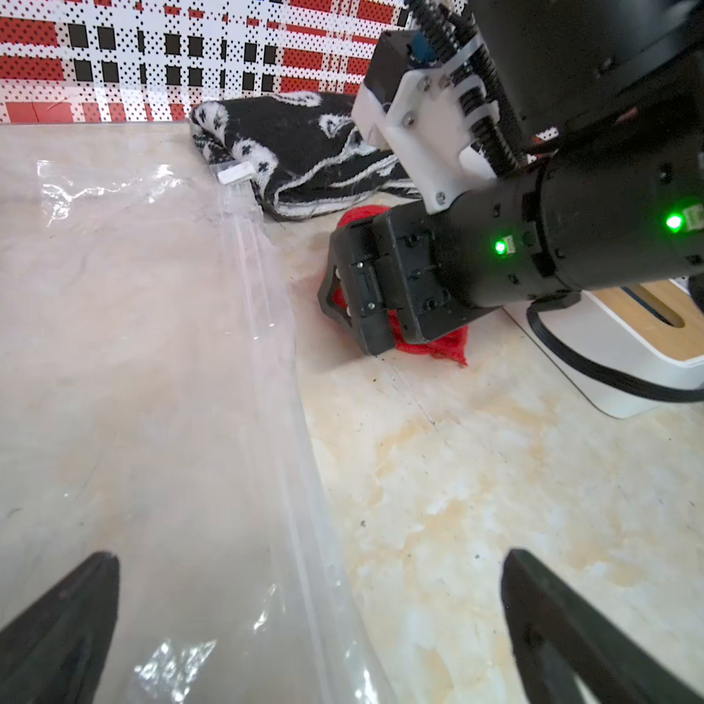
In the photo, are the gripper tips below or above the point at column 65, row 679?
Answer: Above
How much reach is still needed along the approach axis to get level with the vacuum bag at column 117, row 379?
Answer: Approximately 144 millimeters
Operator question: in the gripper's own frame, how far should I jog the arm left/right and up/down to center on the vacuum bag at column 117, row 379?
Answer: 114 millimeters to the left; 36 millimeters down
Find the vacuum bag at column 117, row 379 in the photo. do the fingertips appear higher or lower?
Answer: Lower
